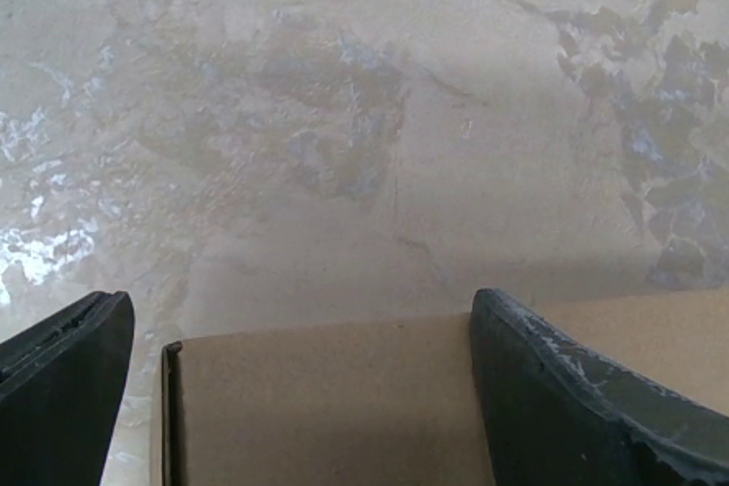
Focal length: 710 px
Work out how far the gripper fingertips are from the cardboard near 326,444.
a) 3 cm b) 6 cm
a
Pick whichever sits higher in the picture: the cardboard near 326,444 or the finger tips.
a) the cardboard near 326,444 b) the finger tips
b
